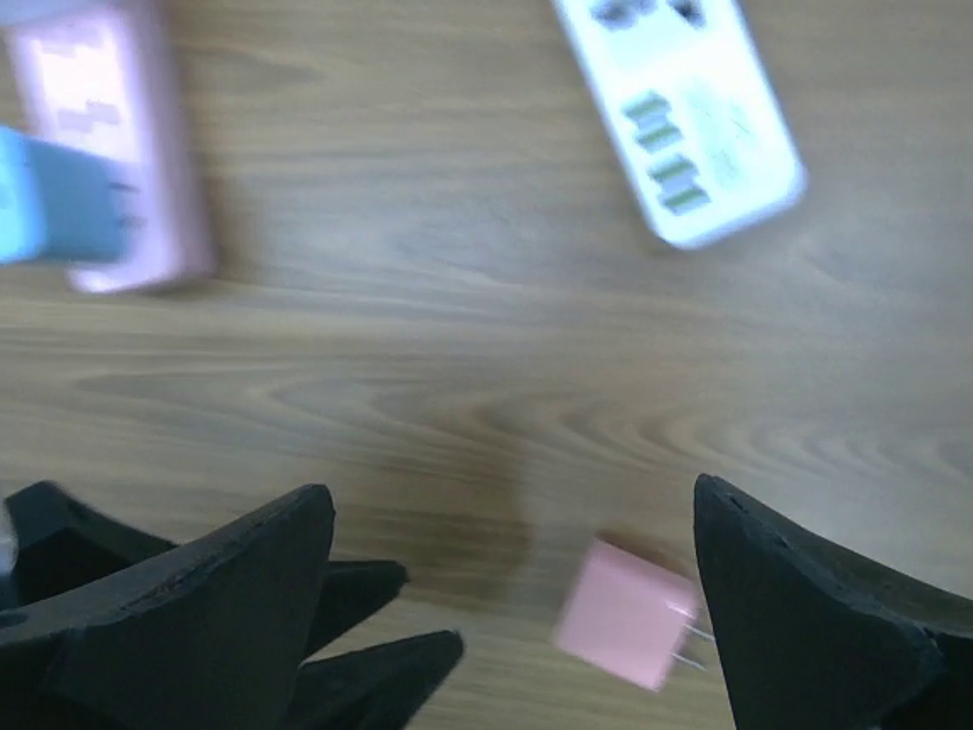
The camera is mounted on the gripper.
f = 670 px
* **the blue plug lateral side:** left
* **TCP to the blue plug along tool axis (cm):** 12
